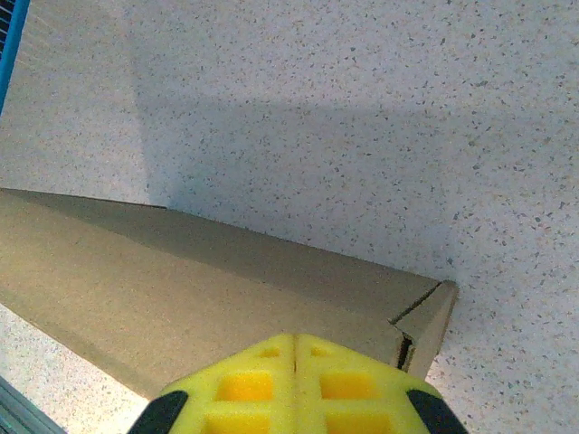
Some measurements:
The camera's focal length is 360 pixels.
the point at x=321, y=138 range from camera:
30.2cm
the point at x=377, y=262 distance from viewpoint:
26.7cm
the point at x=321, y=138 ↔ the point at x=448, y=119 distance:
10.0cm
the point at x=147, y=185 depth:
39.5cm
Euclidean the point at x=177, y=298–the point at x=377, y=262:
17.1cm
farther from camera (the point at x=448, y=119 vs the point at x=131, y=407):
The point at x=131, y=407
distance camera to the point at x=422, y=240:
25.4cm
